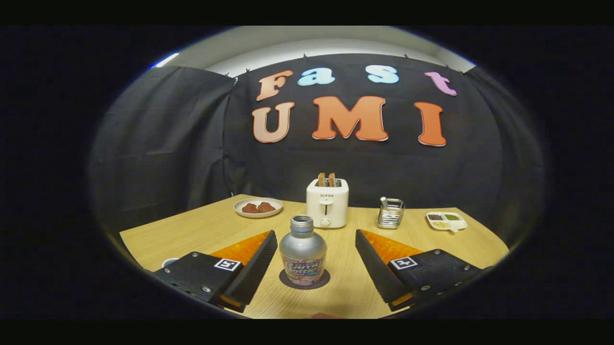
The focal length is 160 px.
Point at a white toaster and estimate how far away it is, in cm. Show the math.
Position in the image: (327, 198)
Edges: (306, 203), (348, 203)
Apparent size = 348 - 306 = 42 px
True size ~ 13.1 cm
Depth = focal length * true size / apparent size = 160 * 13.1 / 42 = 49.9 cm
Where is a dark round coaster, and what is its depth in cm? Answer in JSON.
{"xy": [324, 278], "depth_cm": 26.7}
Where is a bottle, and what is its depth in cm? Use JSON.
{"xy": [301, 245], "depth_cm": 20.2}
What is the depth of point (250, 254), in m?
0.09
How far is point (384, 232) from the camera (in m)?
0.45
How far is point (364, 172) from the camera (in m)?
0.76
